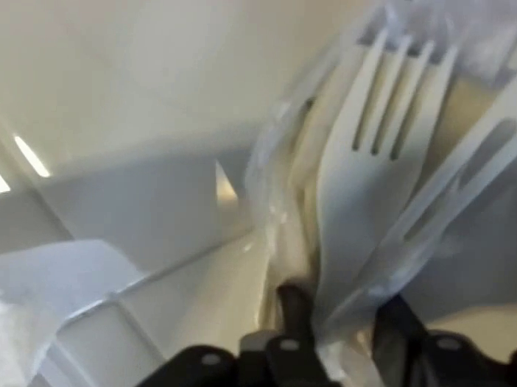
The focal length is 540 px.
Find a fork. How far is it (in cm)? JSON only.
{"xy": [369, 177], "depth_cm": 14.3}
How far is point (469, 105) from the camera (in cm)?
13.8
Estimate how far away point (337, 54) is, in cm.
13.9
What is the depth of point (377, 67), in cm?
13.6
